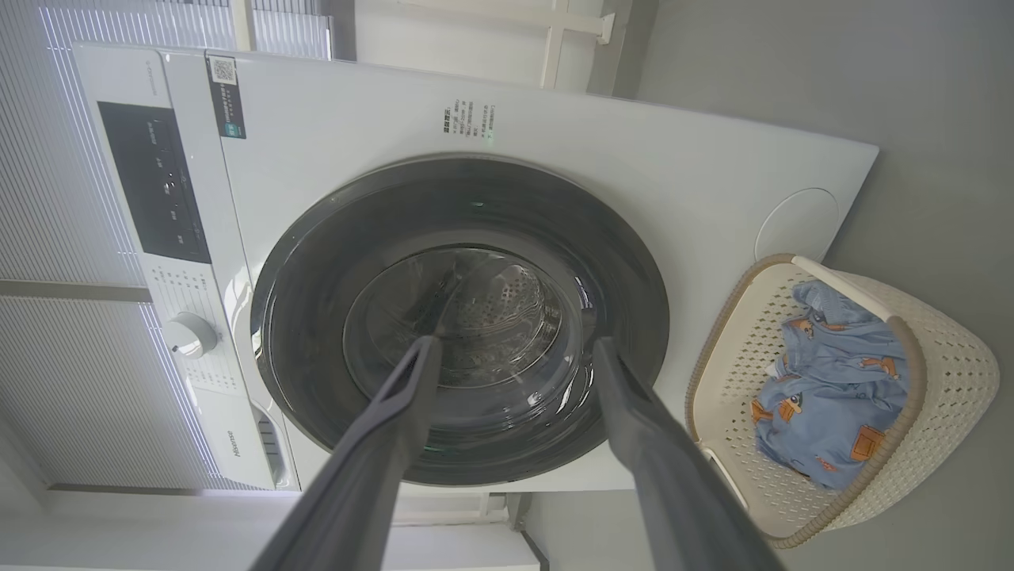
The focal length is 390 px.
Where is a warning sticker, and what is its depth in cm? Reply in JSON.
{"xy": [470, 117], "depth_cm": 35.3}
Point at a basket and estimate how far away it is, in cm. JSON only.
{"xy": [794, 508], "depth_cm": 42.2}
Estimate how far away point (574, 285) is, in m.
0.422
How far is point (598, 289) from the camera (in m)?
0.419
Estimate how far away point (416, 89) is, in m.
0.338
